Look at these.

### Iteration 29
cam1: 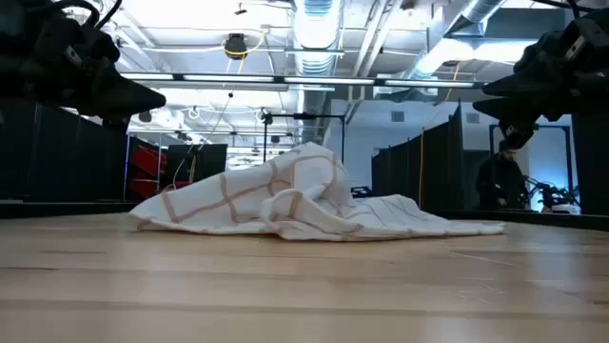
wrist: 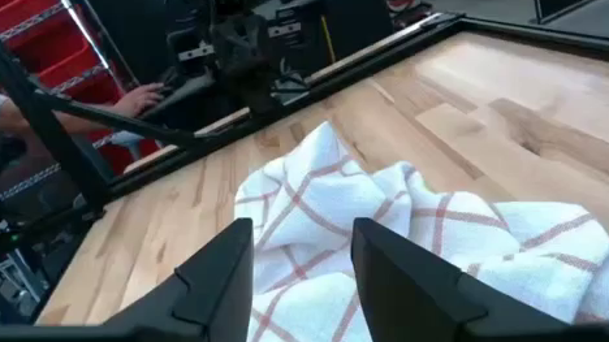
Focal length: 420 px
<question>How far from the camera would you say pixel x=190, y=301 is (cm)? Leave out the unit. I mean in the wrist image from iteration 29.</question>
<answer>6.2</answer>
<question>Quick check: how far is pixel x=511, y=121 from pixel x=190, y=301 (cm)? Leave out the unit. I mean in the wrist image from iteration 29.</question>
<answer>46.3</answer>

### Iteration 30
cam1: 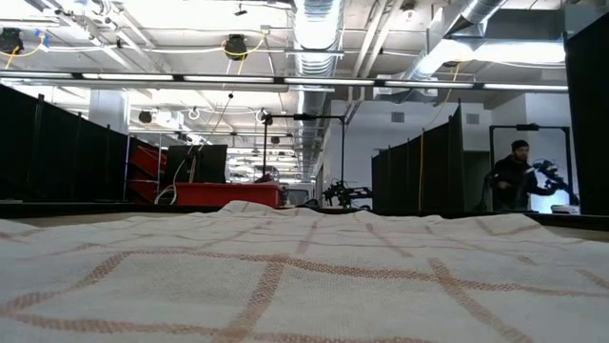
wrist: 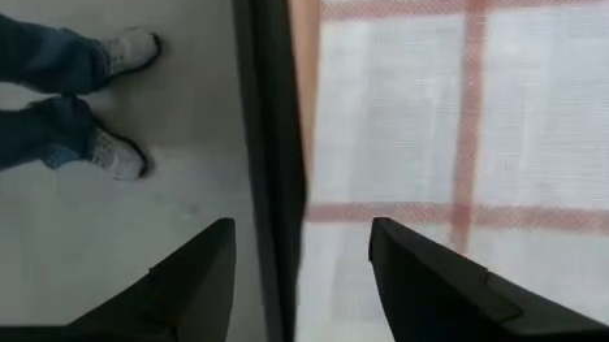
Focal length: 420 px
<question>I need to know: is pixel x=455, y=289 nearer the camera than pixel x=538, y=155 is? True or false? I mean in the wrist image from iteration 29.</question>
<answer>true</answer>
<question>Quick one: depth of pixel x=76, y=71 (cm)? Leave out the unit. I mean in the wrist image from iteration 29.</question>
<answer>235.6</answer>
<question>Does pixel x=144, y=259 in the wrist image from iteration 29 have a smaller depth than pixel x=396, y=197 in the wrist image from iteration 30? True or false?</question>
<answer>false</answer>
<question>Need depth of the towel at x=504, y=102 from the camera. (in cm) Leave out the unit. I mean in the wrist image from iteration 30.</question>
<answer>13.1</answer>
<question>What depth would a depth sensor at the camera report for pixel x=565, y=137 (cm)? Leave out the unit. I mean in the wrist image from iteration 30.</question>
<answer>12.8</answer>
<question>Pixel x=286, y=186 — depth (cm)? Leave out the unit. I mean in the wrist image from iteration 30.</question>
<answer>14.8</answer>
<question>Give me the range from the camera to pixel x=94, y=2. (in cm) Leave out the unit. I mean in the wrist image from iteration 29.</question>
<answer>243.6</answer>
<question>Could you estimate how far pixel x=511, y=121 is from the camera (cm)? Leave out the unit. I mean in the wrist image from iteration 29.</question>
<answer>45.7</answer>
